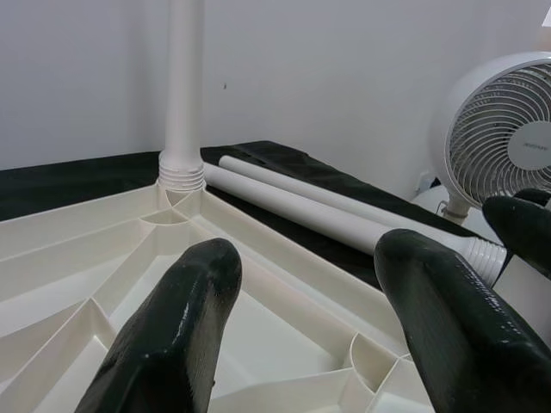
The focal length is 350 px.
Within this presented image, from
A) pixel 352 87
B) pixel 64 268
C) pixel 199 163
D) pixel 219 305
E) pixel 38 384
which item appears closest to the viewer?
pixel 219 305

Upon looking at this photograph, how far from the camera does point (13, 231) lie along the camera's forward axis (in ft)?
0.910

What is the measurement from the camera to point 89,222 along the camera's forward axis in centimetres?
31.7

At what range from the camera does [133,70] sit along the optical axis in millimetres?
500

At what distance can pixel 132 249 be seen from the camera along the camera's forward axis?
0.318 meters

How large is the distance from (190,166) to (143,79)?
22.8 cm

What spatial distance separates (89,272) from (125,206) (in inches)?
3.18

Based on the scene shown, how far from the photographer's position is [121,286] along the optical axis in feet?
0.906

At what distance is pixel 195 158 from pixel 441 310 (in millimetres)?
339

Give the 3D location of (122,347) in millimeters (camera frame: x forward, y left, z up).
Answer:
(60, 27, -24)

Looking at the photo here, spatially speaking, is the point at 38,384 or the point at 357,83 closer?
the point at 38,384

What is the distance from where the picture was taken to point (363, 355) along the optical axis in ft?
0.794

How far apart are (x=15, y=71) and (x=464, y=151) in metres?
0.629

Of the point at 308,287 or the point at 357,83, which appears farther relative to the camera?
the point at 357,83

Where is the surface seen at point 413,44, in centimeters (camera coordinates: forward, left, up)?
(85.4, -32.6, 39.8)

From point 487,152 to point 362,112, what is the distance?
37.1cm

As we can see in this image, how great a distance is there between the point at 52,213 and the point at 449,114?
544 mm

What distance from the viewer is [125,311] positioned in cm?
25.8

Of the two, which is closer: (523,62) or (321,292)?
(321,292)

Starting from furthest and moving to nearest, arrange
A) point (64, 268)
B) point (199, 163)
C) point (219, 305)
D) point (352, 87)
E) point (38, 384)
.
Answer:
1. point (352, 87)
2. point (199, 163)
3. point (64, 268)
4. point (38, 384)
5. point (219, 305)

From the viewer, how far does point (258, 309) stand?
27.6 centimetres

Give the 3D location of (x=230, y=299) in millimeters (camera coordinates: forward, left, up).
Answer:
(91, 13, -24)

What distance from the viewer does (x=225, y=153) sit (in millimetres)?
606
